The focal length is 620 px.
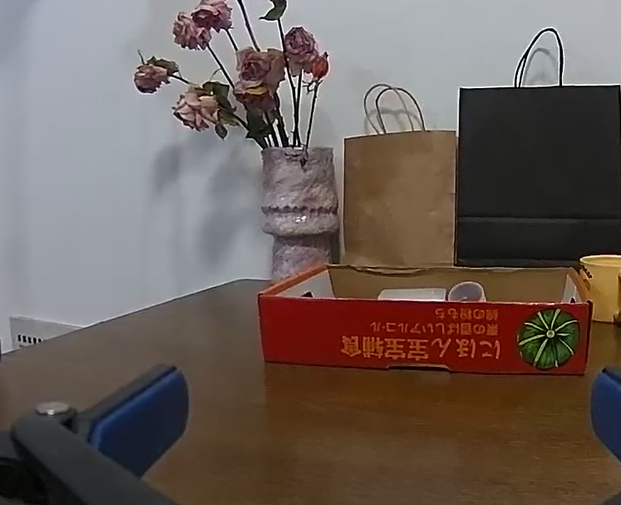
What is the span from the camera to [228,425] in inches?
18.53

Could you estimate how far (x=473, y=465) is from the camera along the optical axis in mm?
379

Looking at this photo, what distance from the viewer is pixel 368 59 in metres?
1.064

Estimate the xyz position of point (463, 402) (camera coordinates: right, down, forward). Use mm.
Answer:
(125, 126, 494)

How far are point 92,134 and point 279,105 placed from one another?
1.927 ft

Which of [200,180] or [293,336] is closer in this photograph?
[293,336]

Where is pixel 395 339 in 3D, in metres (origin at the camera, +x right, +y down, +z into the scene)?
(0.080, 0.084, 0.587)

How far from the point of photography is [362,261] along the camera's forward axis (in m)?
1.040

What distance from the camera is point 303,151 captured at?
101.0 cm

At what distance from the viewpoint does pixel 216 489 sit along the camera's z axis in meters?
0.364

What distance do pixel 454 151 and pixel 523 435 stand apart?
2.043 feet

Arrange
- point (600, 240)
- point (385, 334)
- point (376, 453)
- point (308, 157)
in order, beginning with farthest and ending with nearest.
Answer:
point (308, 157), point (600, 240), point (385, 334), point (376, 453)

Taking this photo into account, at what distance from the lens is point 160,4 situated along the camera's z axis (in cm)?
124.0

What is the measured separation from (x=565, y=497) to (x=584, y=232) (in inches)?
23.63

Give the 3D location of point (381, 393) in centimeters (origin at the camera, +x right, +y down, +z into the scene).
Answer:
(6.0, 12.3, 53.0)

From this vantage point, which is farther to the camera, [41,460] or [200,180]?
[200,180]

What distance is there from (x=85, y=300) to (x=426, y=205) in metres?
0.874

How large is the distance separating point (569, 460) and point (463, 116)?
2.121 ft

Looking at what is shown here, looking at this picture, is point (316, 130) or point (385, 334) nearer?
point (385, 334)

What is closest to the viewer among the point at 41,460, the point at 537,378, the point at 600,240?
the point at 41,460

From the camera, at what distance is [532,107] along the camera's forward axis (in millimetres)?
861

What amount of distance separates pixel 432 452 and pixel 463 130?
2.036 feet

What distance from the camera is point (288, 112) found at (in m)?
1.062
